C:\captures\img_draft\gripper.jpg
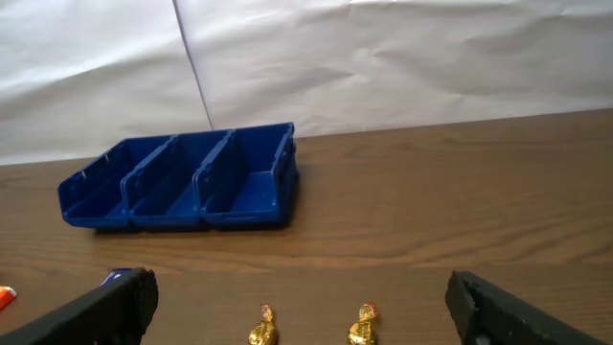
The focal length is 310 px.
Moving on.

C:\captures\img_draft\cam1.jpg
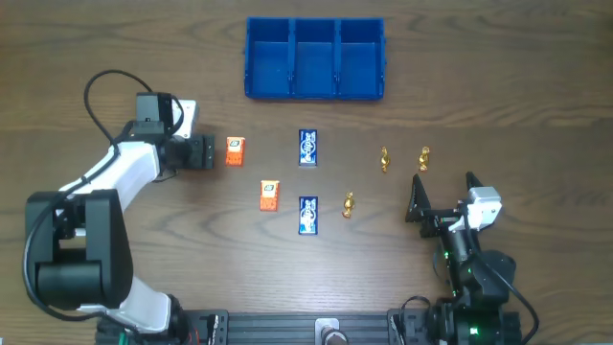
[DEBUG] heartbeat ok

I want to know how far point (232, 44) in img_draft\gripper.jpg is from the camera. Roughly 53.9 centimeters.
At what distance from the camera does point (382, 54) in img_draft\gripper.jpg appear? About 52.7 centimeters from the camera.
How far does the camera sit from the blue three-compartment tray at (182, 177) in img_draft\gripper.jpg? The depth is 49.9 centimeters.
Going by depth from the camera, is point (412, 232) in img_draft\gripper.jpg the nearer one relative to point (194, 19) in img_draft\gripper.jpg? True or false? True
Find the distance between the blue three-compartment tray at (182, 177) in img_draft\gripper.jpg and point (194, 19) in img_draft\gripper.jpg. My estimate is 26.8 centimeters.
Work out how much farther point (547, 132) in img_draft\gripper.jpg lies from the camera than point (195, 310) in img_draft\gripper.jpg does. About 20.7 centimeters.
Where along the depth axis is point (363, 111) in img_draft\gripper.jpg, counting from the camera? Its depth is about 58.1 centimeters.
